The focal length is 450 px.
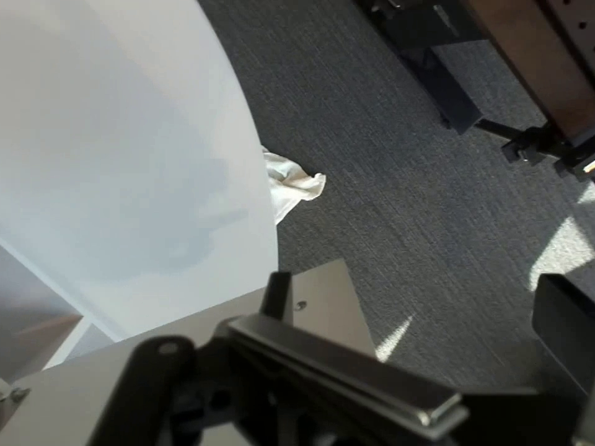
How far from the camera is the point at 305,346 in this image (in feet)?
0.320

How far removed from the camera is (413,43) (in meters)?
0.999

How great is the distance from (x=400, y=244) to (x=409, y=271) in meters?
0.094

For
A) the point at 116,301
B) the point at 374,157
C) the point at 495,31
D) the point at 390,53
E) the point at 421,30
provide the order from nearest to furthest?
the point at 495,31 → the point at 116,301 → the point at 421,30 → the point at 390,53 → the point at 374,157

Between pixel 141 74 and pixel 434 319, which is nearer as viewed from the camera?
pixel 141 74

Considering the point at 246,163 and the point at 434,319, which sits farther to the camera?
the point at 434,319

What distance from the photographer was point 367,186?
1.234 metres

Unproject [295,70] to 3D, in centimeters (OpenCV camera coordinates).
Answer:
(-0.4, -37.8, 113.5)

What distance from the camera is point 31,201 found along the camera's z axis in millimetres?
460

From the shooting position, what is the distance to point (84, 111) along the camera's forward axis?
43.5cm

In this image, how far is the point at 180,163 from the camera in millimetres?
454

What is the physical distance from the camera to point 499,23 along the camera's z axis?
404 millimetres

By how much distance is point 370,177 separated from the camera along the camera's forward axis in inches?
48.29

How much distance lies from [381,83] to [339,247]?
458 millimetres

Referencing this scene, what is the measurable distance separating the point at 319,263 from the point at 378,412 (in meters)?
1.229

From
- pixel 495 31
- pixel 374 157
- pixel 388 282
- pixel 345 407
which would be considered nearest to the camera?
pixel 345 407

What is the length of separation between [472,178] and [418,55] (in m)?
0.372

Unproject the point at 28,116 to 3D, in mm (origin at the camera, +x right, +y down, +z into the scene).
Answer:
(-244, -97, 435)

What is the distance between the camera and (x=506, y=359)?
1441mm

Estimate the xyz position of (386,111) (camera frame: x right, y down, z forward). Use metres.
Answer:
(0.232, -0.291, 1.170)

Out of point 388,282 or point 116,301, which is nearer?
point 116,301

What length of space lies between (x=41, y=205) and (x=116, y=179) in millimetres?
77

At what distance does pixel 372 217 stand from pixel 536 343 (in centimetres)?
71.4
